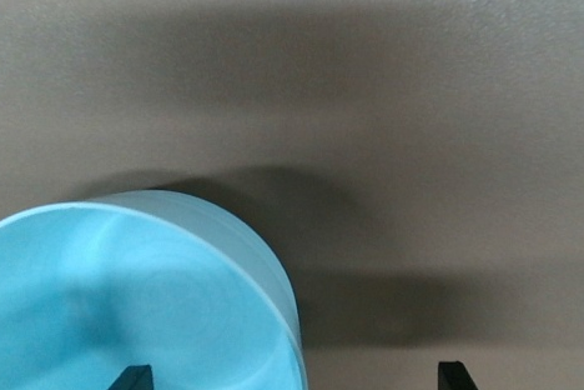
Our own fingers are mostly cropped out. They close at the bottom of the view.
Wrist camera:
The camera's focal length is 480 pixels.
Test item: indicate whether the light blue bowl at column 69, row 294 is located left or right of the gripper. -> left
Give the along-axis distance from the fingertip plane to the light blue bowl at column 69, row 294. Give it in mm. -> 31
